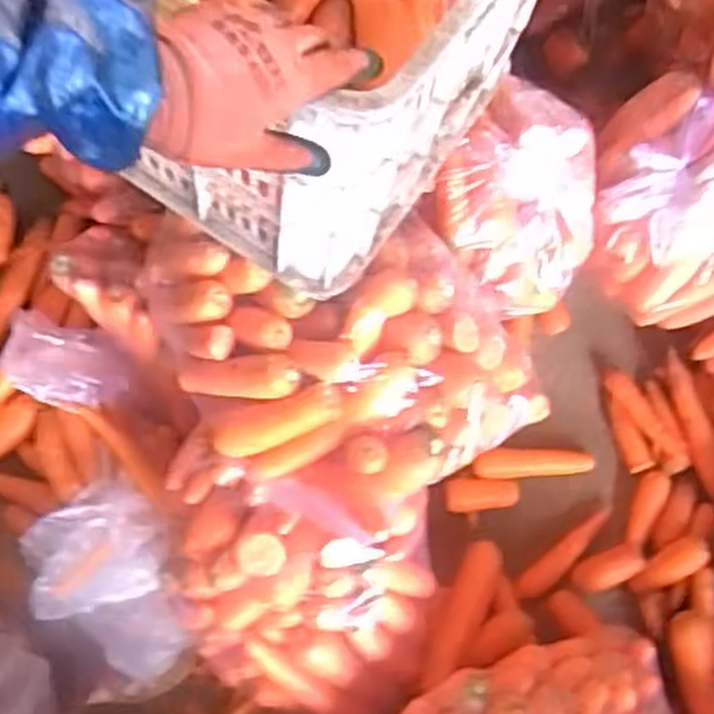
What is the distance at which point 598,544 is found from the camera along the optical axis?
113.2cm

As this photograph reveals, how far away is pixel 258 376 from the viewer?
2.715ft

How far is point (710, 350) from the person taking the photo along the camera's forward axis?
1.089 meters

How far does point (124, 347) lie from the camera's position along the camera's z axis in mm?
1106

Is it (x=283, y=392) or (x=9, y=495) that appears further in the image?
(x=9, y=495)

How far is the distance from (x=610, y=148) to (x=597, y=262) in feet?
0.438

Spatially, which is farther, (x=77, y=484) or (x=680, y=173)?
(x=77, y=484)

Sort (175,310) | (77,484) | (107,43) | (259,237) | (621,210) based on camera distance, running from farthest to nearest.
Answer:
(77,484), (621,210), (175,310), (259,237), (107,43)

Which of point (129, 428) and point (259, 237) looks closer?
point (259, 237)

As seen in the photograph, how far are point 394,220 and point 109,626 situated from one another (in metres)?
0.602

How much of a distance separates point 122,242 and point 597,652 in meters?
0.753

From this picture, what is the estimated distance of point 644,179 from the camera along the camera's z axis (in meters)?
0.973

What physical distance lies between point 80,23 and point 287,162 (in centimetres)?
14.8

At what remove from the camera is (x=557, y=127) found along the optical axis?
0.963 m

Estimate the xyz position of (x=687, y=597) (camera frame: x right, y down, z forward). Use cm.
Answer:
(41.3, 30.1, 108.8)

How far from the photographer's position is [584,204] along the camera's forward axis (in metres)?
0.999

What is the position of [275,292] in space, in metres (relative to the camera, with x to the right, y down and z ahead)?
(-0.075, -0.059, 0.827)

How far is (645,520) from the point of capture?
44.16 inches

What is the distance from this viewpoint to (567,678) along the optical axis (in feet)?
3.121

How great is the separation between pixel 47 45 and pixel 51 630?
0.812m

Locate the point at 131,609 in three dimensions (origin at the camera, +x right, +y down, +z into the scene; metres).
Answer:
(-0.270, 0.302, 1.076)

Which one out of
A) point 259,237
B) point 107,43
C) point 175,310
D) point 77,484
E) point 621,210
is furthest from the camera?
point 77,484

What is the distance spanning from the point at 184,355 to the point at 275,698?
0.420 meters
